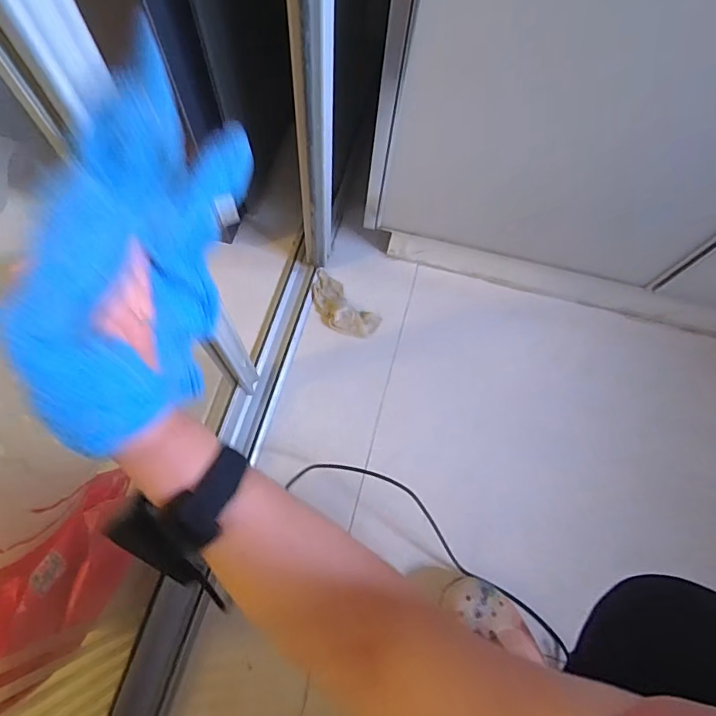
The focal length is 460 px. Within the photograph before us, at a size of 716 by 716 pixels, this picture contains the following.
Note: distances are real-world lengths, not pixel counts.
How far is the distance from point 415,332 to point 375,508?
0.928 ft

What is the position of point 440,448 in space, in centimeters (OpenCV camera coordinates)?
(12.3, 13.5, 73.3)

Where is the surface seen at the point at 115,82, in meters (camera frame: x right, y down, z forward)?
(-0.123, -0.141, 0.217)

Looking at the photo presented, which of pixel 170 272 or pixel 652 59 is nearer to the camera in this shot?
pixel 170 272

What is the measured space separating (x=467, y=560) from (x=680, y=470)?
361 mm

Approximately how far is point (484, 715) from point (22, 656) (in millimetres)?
394

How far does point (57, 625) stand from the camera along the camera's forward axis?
0.417m

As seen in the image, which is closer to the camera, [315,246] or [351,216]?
[315,246]

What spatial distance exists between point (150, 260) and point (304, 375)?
0.443 m

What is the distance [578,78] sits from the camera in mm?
770

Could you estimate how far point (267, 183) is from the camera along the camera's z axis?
0.821m

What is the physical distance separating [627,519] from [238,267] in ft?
2.444

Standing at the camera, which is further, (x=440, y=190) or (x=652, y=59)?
(x=440, y=190)

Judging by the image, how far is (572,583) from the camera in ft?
2.305

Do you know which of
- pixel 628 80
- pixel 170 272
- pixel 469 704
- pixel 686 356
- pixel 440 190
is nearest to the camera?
pixel 469 704

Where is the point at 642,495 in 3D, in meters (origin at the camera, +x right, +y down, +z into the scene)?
(0.425, 0.204, 0.758)

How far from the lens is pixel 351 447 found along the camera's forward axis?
2.316 ft

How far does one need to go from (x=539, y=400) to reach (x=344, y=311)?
0.344 m

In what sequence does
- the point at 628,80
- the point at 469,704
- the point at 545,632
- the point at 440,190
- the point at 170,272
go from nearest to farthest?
the point at 469,704, the point at 170,272, the point at 545,632, the point at 628,80, the point at 440,190

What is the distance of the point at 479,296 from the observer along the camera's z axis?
791 millimetres

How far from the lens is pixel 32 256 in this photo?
8.62 inches

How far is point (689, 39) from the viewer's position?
638 mm

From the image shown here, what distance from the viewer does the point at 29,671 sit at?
1.308ft
